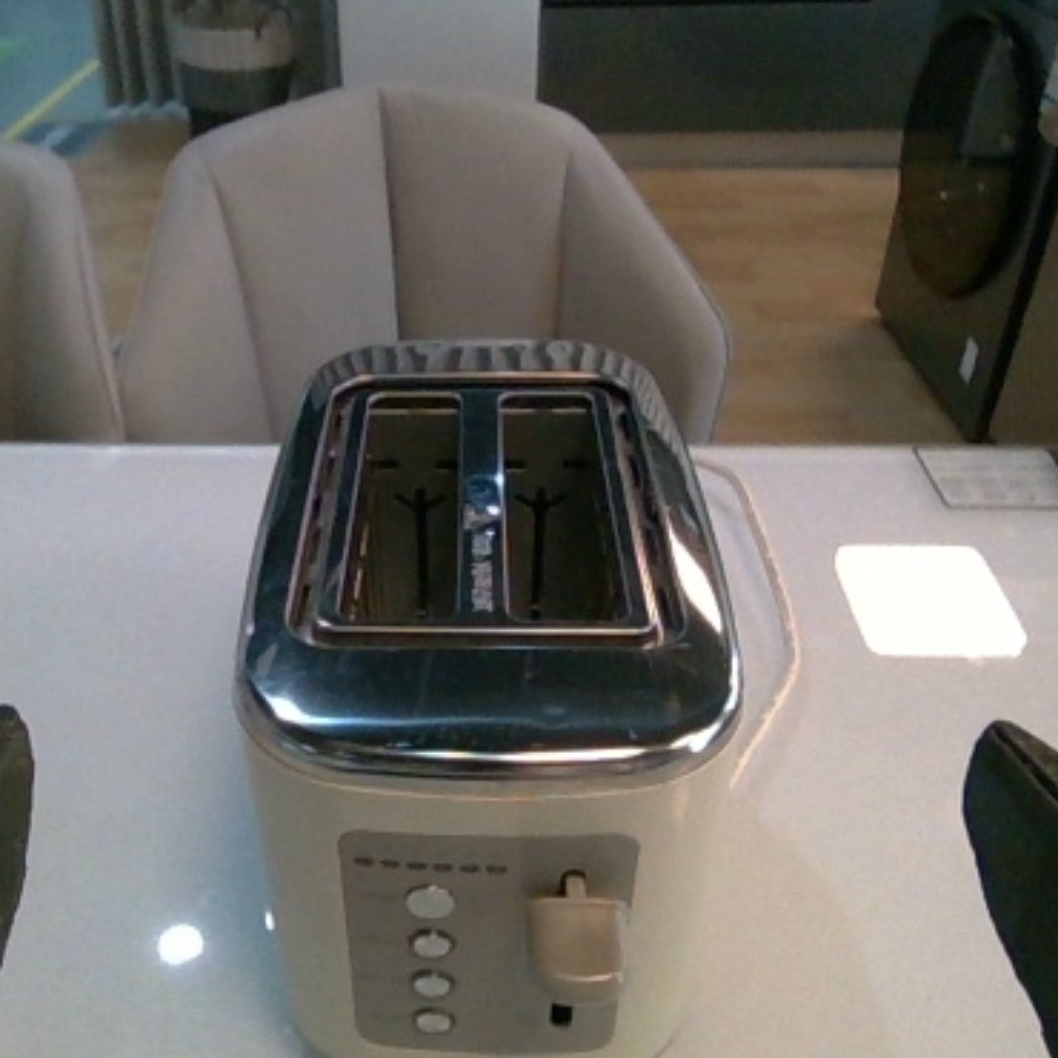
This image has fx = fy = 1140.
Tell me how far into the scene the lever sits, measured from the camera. 32.8 centimeters, roughly.
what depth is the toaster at Depth: 32.7 centimeters.
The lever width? It's about 2.6 centimeters across.
